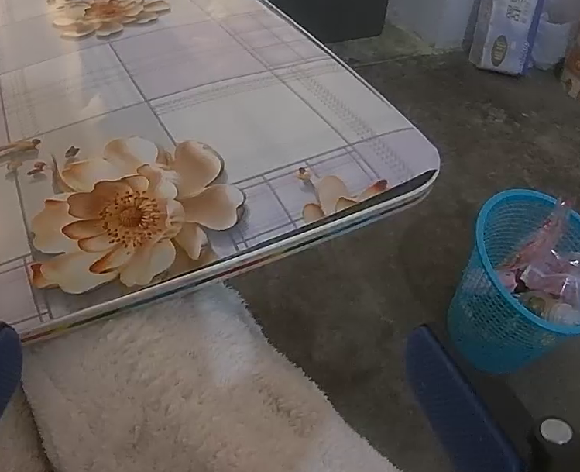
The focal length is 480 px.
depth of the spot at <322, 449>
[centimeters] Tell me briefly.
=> The estimated depth of the spot at <322, 449> from the camera is 18.0 centimeters.
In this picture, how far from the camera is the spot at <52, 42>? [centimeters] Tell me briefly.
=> In camera coordinates, the spot at <52, 42> has a depth of 32.6 centimeters.
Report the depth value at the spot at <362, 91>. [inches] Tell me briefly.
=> The distance from the camera to the spot at <362, 91> is 12.0 inches.
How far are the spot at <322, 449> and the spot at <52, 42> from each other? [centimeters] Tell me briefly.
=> Measured point to point, the spot at <322, 449> and the spot at <52, 42> are 34.9 centimeters apart.
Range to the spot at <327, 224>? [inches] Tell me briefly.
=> From where the picture was taken, the spot at <327, 224> is about 9.2 inches away.
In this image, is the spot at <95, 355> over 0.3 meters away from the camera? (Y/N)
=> N
